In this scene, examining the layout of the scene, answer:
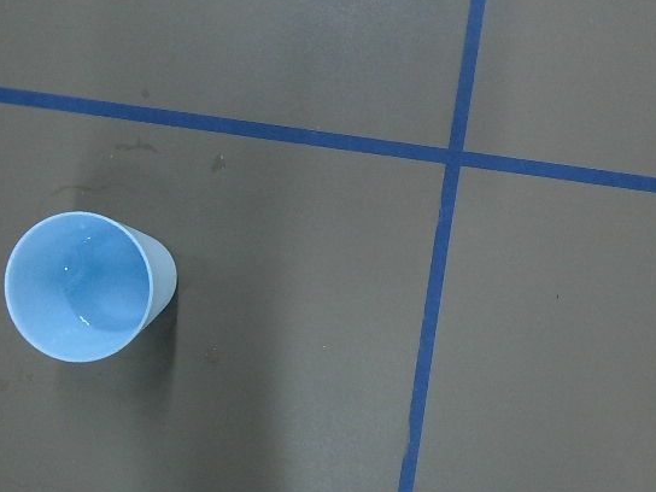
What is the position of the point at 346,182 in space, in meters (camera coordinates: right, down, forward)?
(0.012, -0.042, 0.370)

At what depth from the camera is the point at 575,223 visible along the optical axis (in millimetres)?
373

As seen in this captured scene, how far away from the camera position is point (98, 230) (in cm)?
33.6

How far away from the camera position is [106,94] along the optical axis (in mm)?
368

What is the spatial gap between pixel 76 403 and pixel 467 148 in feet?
1.012

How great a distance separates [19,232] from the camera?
367mm

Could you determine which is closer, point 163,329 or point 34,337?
point 34,337

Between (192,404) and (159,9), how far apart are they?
0.260 meters

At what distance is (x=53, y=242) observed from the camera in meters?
0.307

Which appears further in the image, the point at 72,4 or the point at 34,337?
the point at 72,4

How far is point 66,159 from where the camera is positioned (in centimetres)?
36.7

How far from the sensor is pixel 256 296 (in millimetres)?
369

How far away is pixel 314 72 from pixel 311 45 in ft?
0.060

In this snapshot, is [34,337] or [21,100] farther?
[21,100]

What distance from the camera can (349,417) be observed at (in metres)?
0.371

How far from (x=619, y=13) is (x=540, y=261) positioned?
0.175 metres

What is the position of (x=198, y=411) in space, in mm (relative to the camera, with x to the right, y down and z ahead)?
(-86, 110, 370)

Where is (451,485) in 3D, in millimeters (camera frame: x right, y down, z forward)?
(84, 162, 373)

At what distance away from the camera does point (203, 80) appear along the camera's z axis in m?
0.368

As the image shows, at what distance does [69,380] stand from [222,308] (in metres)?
0.111

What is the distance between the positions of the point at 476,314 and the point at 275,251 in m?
0.142
